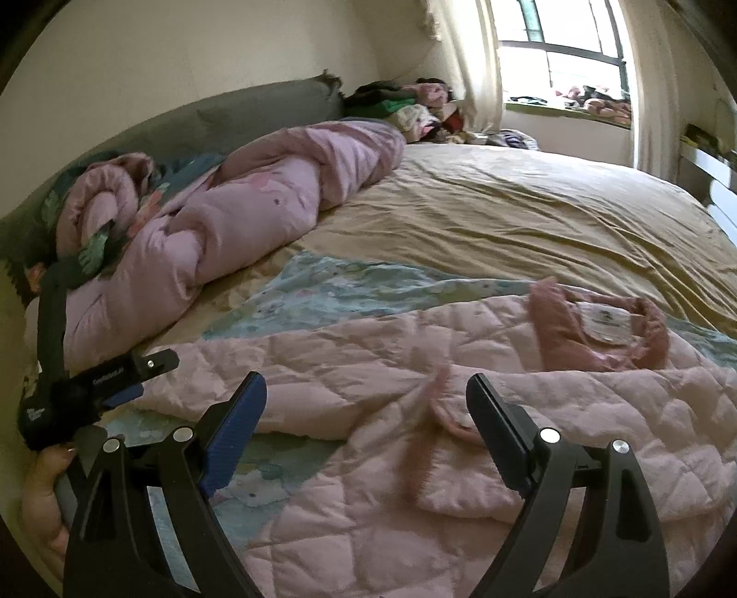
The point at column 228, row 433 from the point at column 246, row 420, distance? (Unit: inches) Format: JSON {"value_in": 0.6}
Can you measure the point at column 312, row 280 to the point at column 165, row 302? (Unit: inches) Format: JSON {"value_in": 13.3}
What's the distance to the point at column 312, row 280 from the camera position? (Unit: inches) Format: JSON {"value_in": 21.7}
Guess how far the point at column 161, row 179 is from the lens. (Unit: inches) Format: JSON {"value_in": 23.6}
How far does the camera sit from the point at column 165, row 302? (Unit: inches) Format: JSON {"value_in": 19.7}
